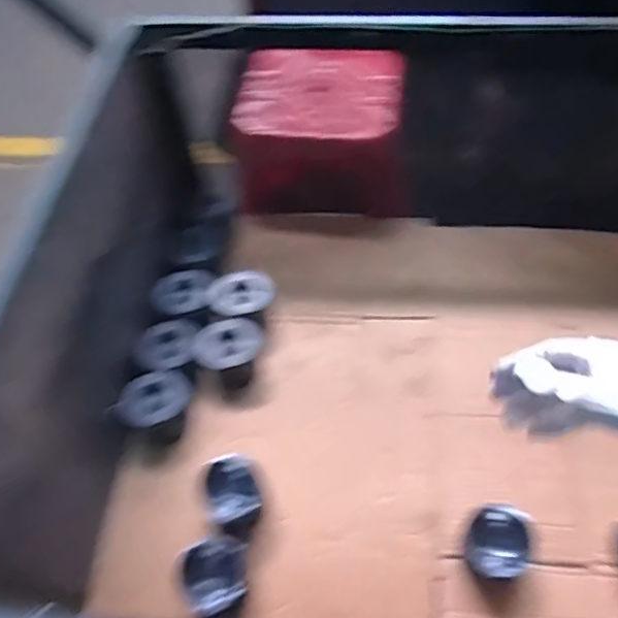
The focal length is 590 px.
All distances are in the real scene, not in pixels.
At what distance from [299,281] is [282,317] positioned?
0.138m

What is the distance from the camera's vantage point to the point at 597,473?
0.848m

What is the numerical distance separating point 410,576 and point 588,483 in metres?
0.296

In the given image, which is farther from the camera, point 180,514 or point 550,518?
point 180,514

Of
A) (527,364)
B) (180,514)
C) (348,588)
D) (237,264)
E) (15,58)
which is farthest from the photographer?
(15,58)

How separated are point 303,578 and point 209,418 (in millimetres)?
271

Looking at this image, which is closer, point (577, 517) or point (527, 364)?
point (527, 364)

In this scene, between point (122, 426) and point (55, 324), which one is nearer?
point (55, 324)

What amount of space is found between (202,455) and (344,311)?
0.352 m

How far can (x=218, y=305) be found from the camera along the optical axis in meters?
0.944

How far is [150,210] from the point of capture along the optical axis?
917mm

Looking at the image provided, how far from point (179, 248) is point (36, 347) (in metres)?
0.388

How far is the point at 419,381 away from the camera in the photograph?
0.976m

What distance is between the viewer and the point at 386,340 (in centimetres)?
98.2

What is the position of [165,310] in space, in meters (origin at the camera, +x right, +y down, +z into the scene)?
(-0.231, 0.001, 0.952)

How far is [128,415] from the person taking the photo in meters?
0.843

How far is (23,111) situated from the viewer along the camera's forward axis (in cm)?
213.8

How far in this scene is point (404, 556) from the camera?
789mm

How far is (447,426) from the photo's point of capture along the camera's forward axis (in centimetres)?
90.6

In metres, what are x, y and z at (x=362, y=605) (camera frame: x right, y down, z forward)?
(0.070, 0.384, 0.772)

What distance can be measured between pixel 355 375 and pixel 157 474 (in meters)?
0.342

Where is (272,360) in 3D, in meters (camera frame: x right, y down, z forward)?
(-0.058, 0.083, 0.950)

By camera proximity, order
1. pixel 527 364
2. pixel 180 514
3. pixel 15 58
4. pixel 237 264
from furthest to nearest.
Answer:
pixel 15 58
pixel 237 264
pixel 180 514
pixel 527 364
